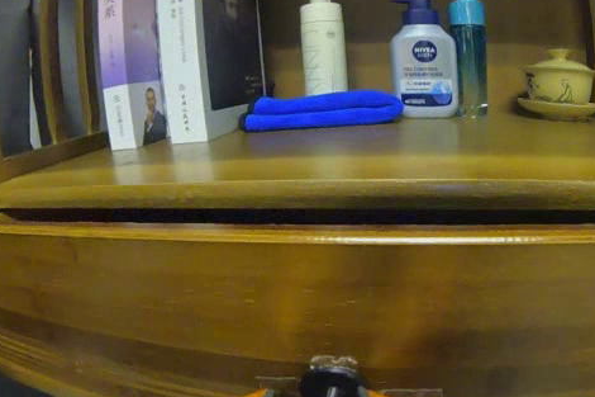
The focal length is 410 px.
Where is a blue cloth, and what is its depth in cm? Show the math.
Position in the image: (341, 109)
Edge pixels: (245, 115), (401, 104)
Apparent size = sqrt((401 - 245)**2 + (115 - 104)**2) = 156 px
Physical size ~ 13.3 cm
Depth = focal length * physical size / apparent size = 410 * 13.3 / 156 = 35.0 cm
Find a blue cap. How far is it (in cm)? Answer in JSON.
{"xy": [463, 8], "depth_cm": 32.9}
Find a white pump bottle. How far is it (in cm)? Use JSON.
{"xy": [318, 14], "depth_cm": 35.5}
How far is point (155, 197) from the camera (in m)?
0.184
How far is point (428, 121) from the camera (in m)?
0.354
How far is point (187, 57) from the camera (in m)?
0.288
